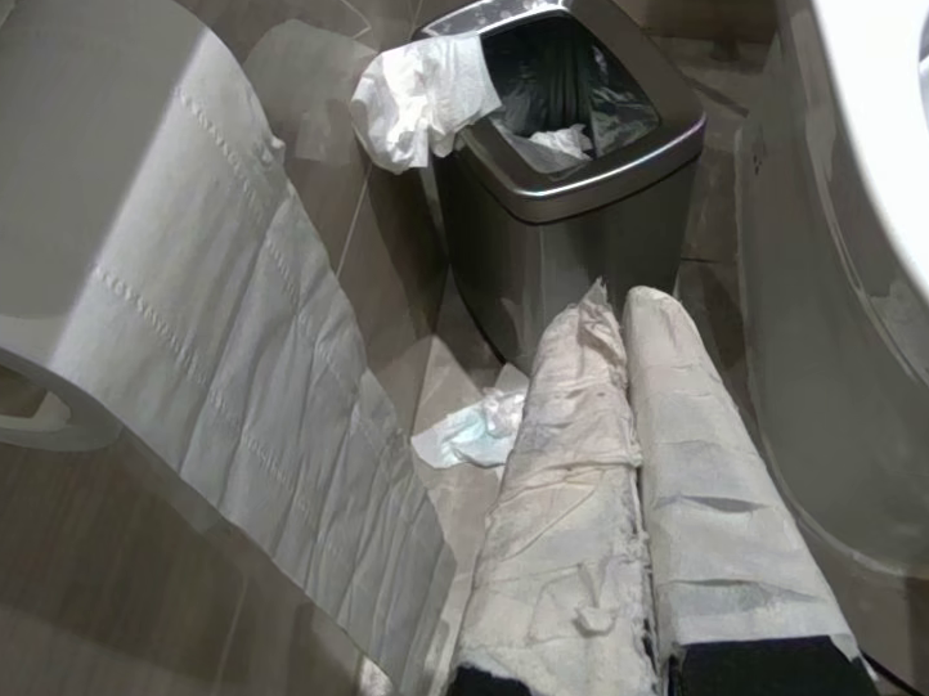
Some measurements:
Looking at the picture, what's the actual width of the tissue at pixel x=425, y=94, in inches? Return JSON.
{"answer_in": 4.2}
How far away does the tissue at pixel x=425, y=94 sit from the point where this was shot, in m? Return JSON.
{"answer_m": 0.645}
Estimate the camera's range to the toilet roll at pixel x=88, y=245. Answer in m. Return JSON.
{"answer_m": 0.182}
